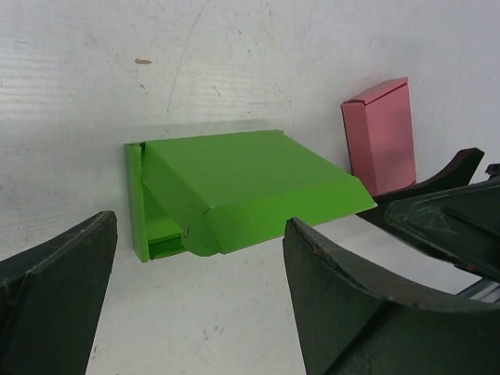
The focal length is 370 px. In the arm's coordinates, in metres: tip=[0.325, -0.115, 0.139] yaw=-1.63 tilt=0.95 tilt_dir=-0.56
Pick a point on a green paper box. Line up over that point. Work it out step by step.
Green paper box: pixel (214, 194)
Spot straight below the gripper: (105, 190)
Error right in the picture ~ 0.029 m
Error up in the picture ~ 0.006 m
Picture right, in the arm's axes = (cos(yaw), sin(yaw)) = (cos(-1.63), sin(-1.63)) = (-0.059, -0.998)
Picture up, in the arm's axes = (-sin(yaw), cos(yaw)) = (0.998, -0.059)
Move = error right * picture right + error up * picture up = 0.029 * (-0.059, -0.998) + 0.006 * (0.998, -0.059) = (0.004, -0.029) m
Target = tip + move = (0.325, -0.115) + (0.004, -0.029) = (0.329, -0.144) m
Length of the move = sqrt(0.004**2 + (-0.029)**2) = 0.029 m
Lined up already (within 0.02 m)? 0.029 >= 0.02, so no
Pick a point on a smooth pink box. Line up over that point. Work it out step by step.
Smooth pink box: pixel (376, 116)
Spot straight below the gripper: (105, 190)
Error right in the picture ~ 0.271 m
Error up in the picture ~ 0.062 m
Picture right, in the arm's axes = (cos(yaw), sin(yaw)) = (cos(-1.63), sin(-1.63)) = (-0.059, -0.998)
Picture up, in the arm's axes = (-sin(yaw), cos(yaw)) = (0.998, -0.059)
Move = error right * picture right + error up * picture up = 0.271 * (-0.059, -0.998) + 0.062 * (0.998, -0.059) = (0.046, -0.274) m
Target = tip + move = (0.325, -0.115) + (0.046, -0.274) = (0.371, -0.389) m
Length of the move = sqrt(0.046**2 + (-0.274)**2) = 0.278 m
Lined up already (within 0.02 m)? 0.278 >= 0.02, so no
